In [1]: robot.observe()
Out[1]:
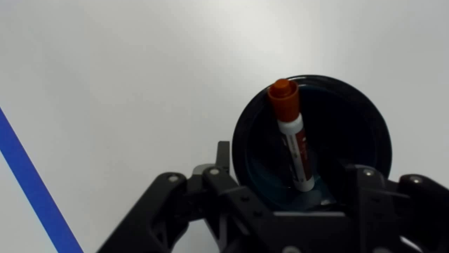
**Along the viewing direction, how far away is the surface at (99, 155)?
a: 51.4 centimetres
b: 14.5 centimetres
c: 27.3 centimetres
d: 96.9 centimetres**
c

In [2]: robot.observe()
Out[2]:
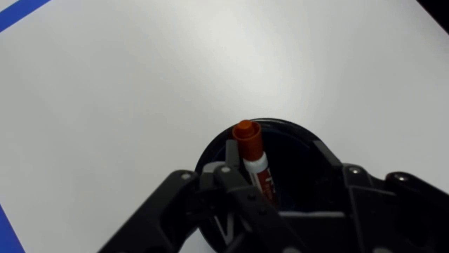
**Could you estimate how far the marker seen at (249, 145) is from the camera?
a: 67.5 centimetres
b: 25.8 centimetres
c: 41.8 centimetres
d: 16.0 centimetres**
d

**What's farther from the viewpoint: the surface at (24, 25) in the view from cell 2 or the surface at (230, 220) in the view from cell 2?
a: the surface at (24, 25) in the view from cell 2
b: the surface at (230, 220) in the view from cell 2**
a

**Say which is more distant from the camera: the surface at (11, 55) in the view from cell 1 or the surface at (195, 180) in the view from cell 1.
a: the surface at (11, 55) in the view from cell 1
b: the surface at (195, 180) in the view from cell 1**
a

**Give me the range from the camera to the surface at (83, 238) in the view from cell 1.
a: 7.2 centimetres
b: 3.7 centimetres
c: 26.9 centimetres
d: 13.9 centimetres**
c

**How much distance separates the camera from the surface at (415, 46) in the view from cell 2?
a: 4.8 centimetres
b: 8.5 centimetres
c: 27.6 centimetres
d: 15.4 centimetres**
c

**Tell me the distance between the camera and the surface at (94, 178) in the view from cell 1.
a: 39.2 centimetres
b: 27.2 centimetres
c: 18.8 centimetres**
b

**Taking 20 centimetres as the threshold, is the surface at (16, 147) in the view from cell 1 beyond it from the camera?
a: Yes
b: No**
a

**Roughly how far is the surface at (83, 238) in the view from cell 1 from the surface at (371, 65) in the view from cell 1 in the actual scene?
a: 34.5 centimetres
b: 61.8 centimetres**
a

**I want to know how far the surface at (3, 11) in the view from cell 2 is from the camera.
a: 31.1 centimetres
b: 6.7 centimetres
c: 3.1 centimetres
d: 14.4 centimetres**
a

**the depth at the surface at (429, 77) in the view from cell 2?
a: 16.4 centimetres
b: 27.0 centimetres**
b

